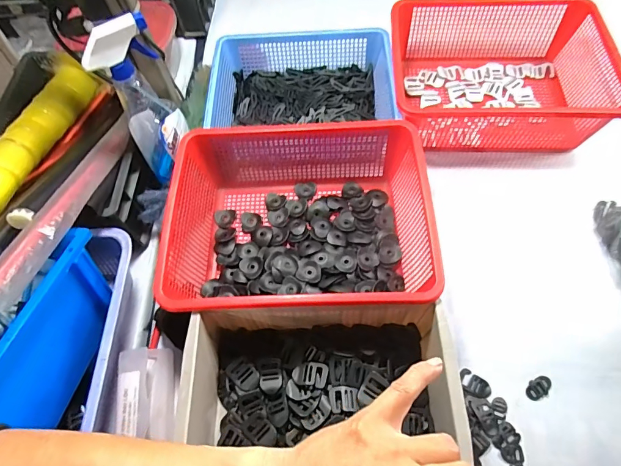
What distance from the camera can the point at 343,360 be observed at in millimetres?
507

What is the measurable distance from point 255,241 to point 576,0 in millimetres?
697

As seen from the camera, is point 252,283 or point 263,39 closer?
point 252,283

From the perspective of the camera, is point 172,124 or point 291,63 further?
point 291,63

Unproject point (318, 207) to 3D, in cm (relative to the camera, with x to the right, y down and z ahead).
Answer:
(1.3, -4.1, 63.6)

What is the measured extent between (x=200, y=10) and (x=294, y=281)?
644 mm

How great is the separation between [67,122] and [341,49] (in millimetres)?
492

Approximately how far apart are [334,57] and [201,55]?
0.973ft

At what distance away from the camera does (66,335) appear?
47.0cm

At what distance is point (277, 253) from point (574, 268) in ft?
1.46

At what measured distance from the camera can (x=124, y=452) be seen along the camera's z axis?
21.9 centimetres

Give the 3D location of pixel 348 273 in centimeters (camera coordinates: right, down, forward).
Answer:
(5.6, 5.8, 58.3)

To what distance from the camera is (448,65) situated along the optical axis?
802 mm

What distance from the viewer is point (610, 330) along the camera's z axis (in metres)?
0.54

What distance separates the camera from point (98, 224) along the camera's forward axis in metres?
0.54

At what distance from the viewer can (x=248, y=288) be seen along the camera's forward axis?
0.57 meters

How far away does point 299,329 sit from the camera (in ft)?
1.77

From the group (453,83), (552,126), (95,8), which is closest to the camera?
(95,8)

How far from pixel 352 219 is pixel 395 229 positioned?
69 millimetres

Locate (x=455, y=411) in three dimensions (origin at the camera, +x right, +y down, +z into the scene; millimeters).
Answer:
(147, 182, 408)

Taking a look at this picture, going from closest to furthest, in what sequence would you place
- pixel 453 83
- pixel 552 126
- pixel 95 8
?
1. pixel 95 8
2. pixel 552 126
3. pixel 453 83

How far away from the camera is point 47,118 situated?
24.29 inches

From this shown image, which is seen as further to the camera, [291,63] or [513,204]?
[291,63]
